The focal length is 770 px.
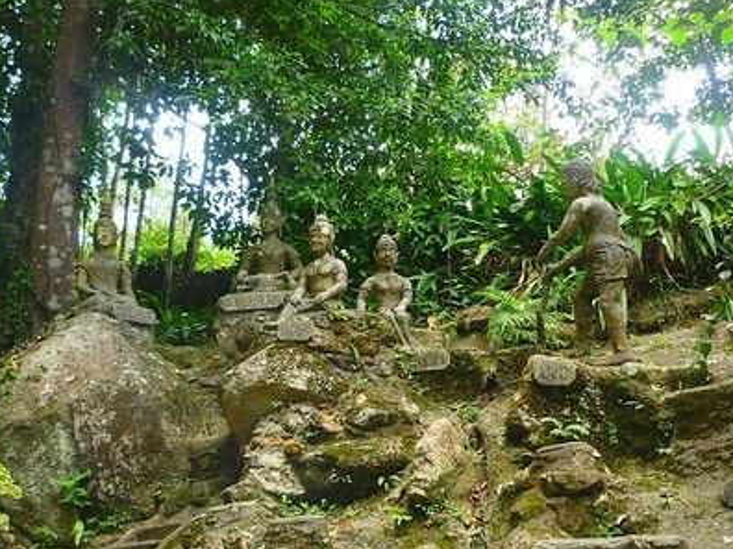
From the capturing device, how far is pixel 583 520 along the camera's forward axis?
174 inches

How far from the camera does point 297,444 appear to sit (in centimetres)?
603

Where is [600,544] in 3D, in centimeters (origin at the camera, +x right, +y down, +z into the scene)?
(104, 120, 335)

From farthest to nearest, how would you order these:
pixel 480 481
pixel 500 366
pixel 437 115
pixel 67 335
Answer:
pixel 437 115 → pixel 67 335 → pixel 500 366 → pixel 480 481

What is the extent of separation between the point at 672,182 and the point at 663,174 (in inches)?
10.1

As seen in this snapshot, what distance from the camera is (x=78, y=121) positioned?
10.2 m

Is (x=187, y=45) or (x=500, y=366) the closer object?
(x=500, y=366)

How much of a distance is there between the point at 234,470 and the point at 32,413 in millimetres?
1997

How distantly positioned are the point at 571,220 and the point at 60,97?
276 inches

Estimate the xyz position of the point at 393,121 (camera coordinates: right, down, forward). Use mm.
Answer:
(353, -1982, 10174)

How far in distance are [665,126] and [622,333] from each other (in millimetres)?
1655

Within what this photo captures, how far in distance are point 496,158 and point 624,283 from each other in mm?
5640

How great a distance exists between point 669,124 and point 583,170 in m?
1.17

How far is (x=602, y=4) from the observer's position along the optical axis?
11.4 meters

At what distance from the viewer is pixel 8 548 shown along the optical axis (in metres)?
6.76

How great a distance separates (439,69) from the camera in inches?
450

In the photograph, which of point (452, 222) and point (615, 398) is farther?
point (452, 222)

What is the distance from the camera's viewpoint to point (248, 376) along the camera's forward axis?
6576mm

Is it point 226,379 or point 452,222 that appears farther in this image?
point 452,222

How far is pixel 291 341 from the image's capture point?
6.85 meters

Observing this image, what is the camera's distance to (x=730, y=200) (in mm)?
8809

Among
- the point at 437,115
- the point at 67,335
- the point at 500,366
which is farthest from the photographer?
the point at 437,115

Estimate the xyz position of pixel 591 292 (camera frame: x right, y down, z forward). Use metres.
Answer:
(1.93, 0.16, 6.59)
